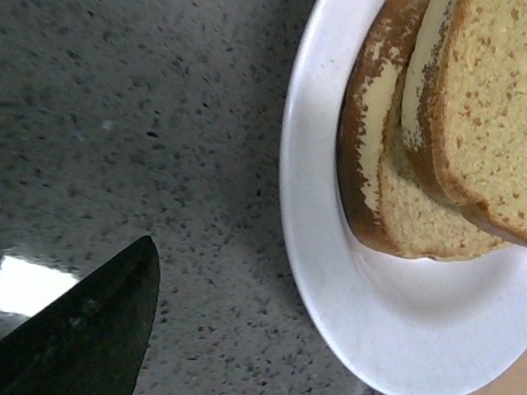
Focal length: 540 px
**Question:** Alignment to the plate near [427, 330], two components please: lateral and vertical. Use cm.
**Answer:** Right by 3.0 centimetres and down by 9.5 centimetres.

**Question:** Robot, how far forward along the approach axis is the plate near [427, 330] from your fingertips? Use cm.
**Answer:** 7.4 centimetres.

